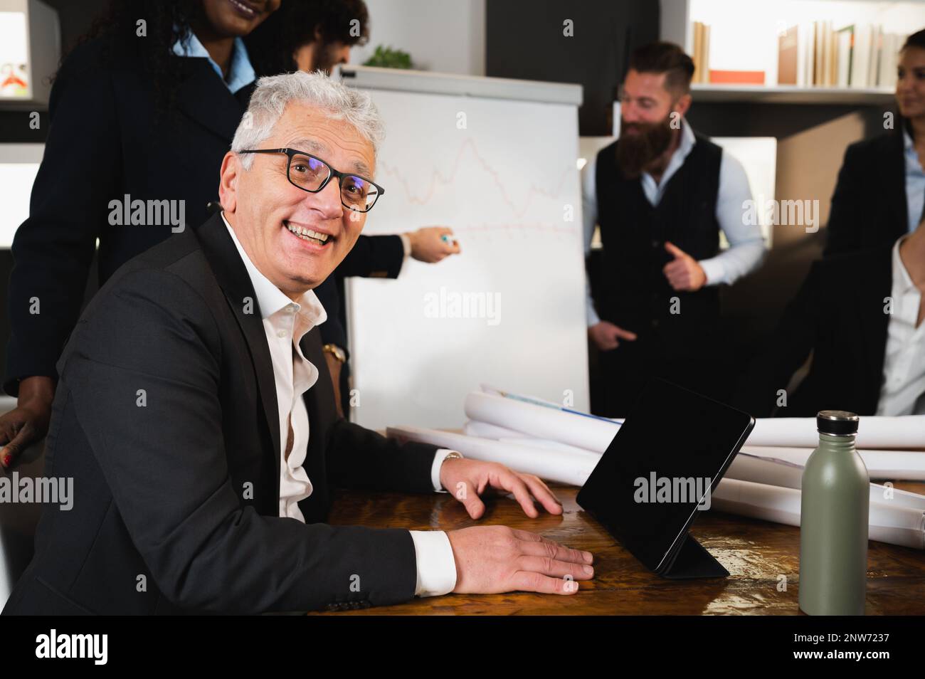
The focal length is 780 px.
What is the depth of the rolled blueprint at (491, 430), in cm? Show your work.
Edge pixels: (464, 427), (526, 438)
True size ≈ 12.6 cm
Apparent size = √((526 - 464)² + (438 - 427)²) = 63 px
Depth = focal length × true size / apparent size = 780 × 12.6 / 63 = 156.0 cm
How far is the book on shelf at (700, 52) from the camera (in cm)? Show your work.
Edge pixels: (700, 22), (700, 83)
True size ≈ 30.9 cm
Apparent size = 83 - 22 = 61 px
Depth = focal length × true size / apparent size = 780 × 30.9 / 61 = 395.1 cm
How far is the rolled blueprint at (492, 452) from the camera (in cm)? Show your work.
Edge pixels: (386, 430), (596, 465)
True size ≈ 37.6 cm
Apparent size = √((596 - 386)² + (465 - 430)²) = 213 px
Depth = focal length × true size / apparent size = 780 × 37.6 / 213 = 137.7 cm
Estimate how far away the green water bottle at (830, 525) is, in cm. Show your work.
Edge pixels: (837, 410), (832, 615)
True size ≈ 22.1 cm
Apparent size = √((837 - 832)² + (615 - 410)²) = 205 px
Depth = focal length × true size / apparent size = 780 × 22.1 / 205 = 84.1 cm
